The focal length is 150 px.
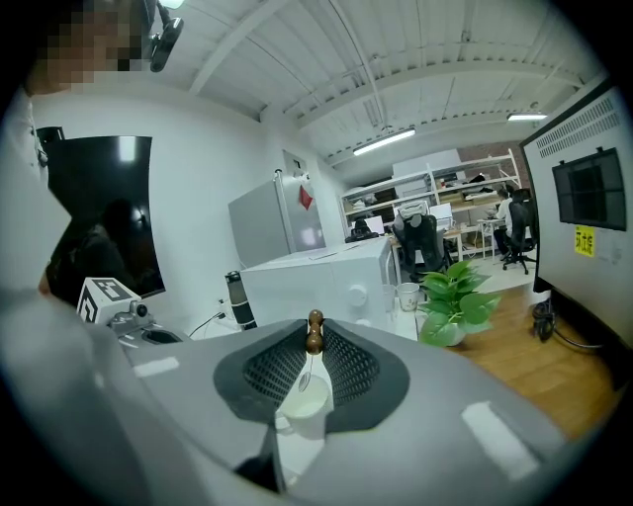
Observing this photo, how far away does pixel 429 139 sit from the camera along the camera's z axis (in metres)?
2.435

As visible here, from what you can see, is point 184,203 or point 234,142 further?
point 234,142

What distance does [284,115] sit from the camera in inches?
66.18

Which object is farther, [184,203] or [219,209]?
[219,209]

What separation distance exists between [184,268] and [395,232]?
6.525 feet

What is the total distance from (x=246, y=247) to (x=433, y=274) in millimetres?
1112

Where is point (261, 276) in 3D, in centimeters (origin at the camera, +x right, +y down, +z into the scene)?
(-16.7, 7.8, 42.3)

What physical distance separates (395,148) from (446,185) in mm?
1504

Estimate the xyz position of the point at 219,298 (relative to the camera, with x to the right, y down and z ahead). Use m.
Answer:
(-0.721, 0.359, 0.946)

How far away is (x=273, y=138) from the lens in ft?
4.941

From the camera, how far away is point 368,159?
3297 mm

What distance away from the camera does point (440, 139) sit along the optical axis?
230.7 cm

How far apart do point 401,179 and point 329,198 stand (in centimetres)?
151.3

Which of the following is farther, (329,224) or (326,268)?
(329,224)

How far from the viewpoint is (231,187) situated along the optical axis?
1.135 meters

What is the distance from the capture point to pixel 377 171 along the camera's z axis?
11.683 ft

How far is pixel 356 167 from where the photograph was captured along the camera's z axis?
11.471 ft
